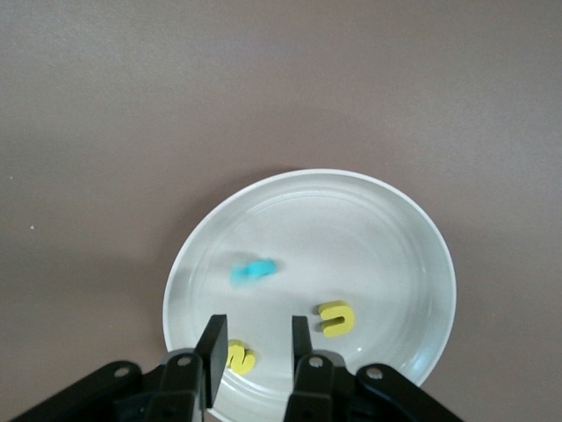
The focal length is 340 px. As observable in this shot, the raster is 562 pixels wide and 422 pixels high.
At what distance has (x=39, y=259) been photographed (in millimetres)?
224

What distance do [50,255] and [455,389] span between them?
32.8 cm

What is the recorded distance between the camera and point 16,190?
21.4cm

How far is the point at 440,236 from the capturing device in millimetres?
223

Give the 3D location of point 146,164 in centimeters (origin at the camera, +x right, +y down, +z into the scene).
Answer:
(-8.9, -3.1, 21.9)

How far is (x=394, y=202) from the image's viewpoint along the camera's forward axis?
0.222 m

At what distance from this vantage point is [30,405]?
245 mm

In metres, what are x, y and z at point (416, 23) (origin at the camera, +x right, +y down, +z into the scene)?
(0.087, -0.123, 0.219)

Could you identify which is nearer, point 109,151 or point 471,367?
point 109,151

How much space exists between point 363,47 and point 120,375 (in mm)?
220

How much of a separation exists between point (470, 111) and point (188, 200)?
20.4 cm

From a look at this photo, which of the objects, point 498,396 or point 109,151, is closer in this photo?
point 109,151

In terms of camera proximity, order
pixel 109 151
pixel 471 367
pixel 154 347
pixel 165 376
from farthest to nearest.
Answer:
pixel 471 367, pixel 154 347, pixel 109 151, pixel 165 376

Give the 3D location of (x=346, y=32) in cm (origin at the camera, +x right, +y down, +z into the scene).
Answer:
(4.0, -11.5, 21.6)

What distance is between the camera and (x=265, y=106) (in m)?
0.220

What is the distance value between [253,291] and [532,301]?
0.227 metres

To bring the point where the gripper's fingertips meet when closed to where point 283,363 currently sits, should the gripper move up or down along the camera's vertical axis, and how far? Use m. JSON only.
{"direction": "down", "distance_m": 0.054}

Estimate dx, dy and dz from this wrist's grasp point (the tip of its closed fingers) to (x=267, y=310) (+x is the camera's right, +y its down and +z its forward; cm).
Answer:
(-0.1, 1.1, 8.1)

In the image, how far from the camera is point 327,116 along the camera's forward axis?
0.739 ft

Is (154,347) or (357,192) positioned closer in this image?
(357,192)

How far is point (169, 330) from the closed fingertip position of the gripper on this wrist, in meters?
0.085

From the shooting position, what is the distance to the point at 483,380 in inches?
11.20

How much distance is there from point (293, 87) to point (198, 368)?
0.570 feet

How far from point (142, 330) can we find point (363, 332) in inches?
6.39

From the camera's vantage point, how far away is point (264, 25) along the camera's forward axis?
0.210 m

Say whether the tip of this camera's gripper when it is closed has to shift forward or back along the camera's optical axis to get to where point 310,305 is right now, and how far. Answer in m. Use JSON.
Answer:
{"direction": "forward", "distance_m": 0.084}

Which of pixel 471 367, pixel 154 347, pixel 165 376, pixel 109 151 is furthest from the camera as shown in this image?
pixel 471 367
